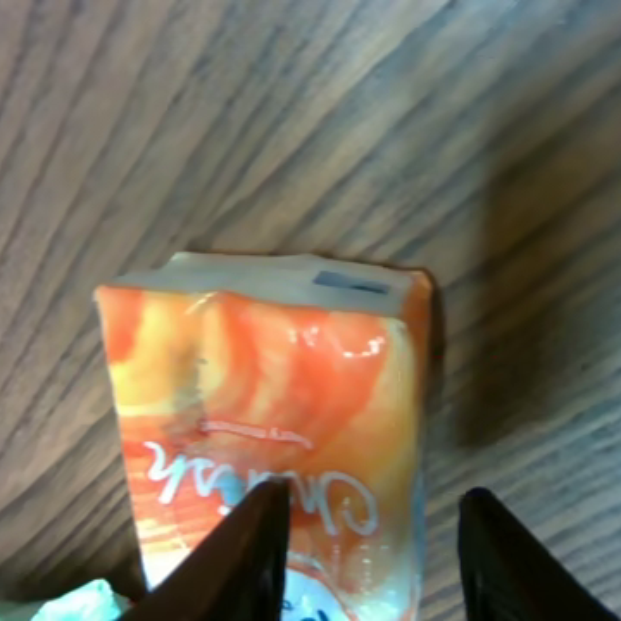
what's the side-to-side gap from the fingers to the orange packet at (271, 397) left: 1.6 centimeters
